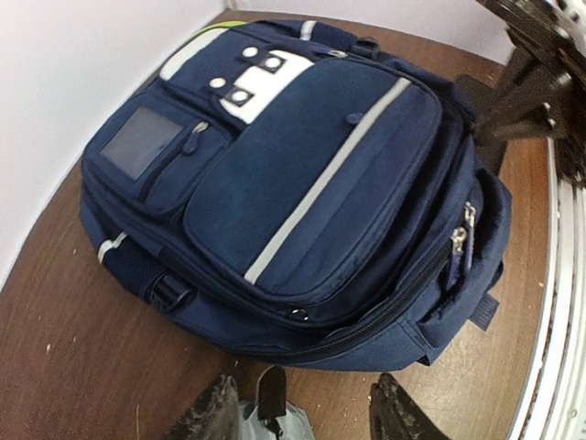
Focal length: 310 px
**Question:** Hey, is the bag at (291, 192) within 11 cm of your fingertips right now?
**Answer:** no

